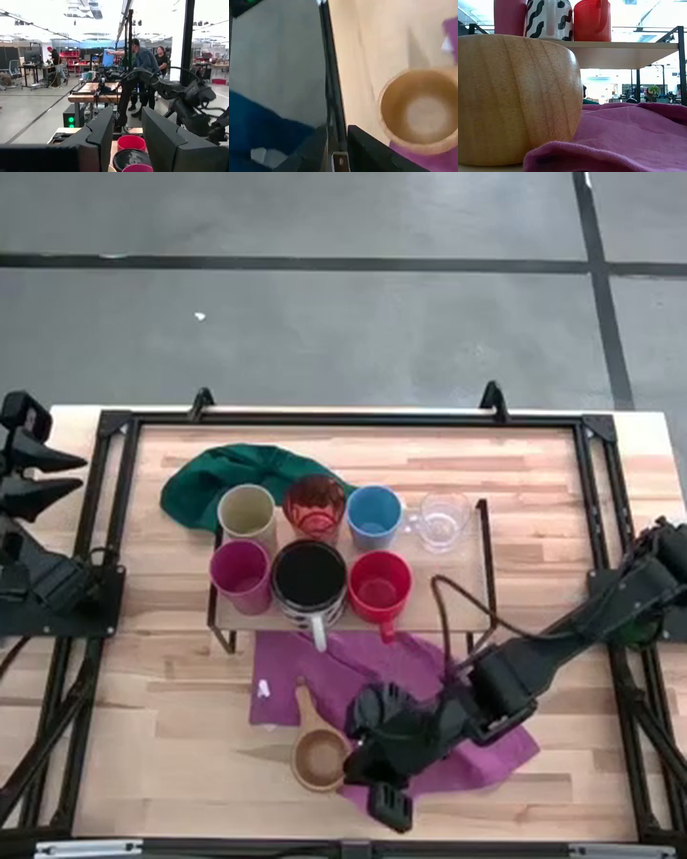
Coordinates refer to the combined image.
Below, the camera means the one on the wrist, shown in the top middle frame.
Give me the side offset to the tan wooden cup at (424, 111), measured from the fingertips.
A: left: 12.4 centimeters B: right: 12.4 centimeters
B
